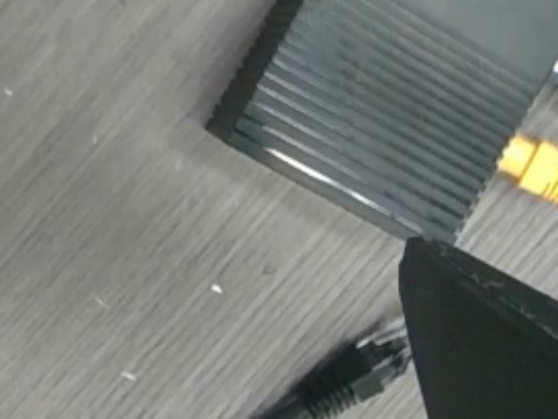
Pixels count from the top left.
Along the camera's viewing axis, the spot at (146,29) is 23 centimeters out.
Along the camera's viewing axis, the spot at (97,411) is 25 centimeters out.
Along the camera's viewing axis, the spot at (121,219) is 24 centimeters out.
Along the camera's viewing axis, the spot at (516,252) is 27 centimeters out.
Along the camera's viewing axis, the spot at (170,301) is 25 centimeters out.
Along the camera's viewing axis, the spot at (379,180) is 22 centimeters out.
